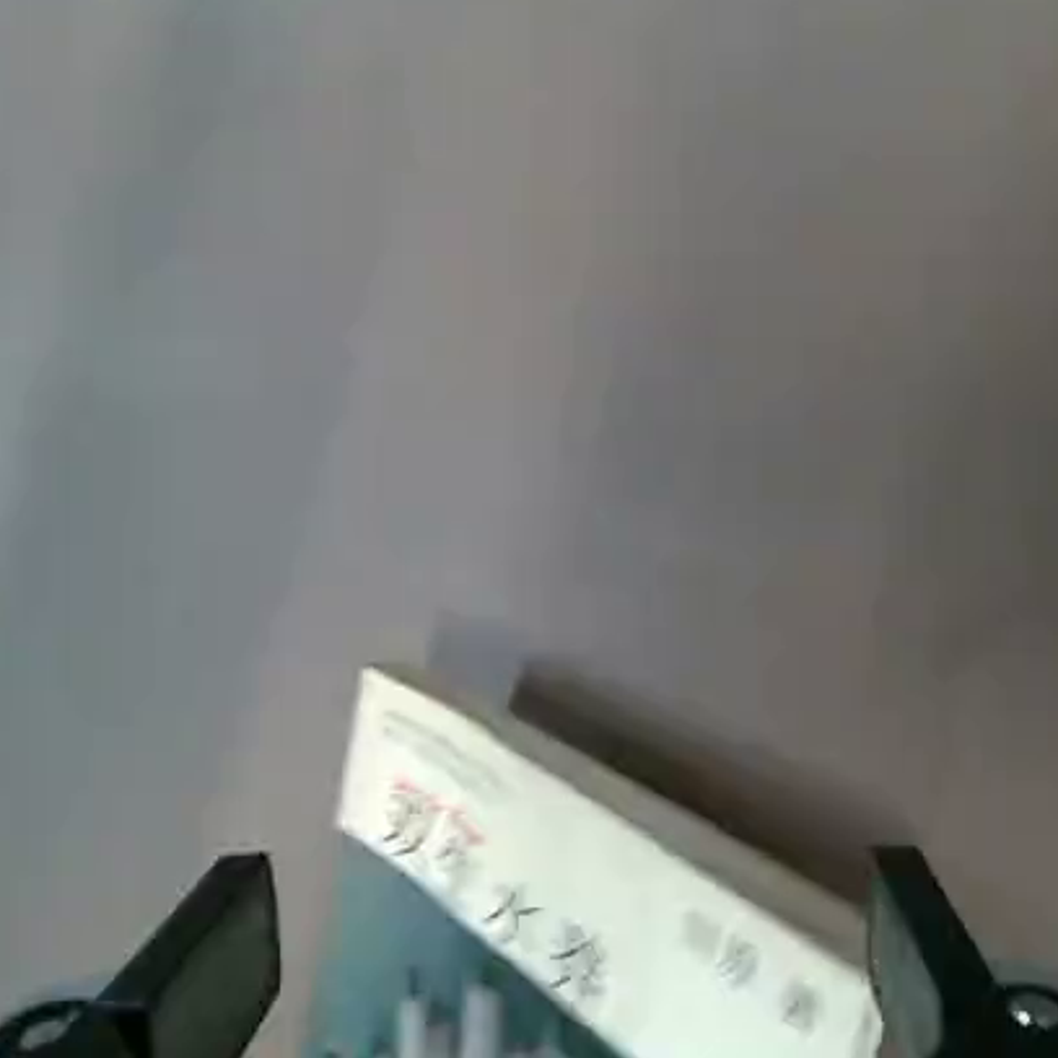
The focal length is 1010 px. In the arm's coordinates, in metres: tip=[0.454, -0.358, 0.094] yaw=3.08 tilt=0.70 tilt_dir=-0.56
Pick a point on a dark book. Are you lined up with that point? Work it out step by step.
Dark book: pixel (579, 919)
Spot straight below the gripper: (839, 808)
Offset right in the image ~ -0.052 m
Offset up in the image ~ -0.025 m
Image right, in the arm's axes = (cos(yaw), sin(yaw)) = (cos(3.08), sin(3.08)) = (-0.998, 0.062)
Image up, in the arm's axes = (-sin(yaw), cos(yaw)) = (-0.062, -0.998)
Move = offset right * image right + offset up * image up = -0.052 * (-0.998, 0.062) + (-0.025) * (-0.062, -0.998) = (0.053, 0.022) m
New position = tip + move = (0.454, -0.358) + (0.053, 0.022) = (0.507, -0.336) m
Length of the move = sqrt(0.053**2 + 0.022**2) = 0.057 m
Lined up (within 0.02 m)? 0.057 >= 0.02, so no
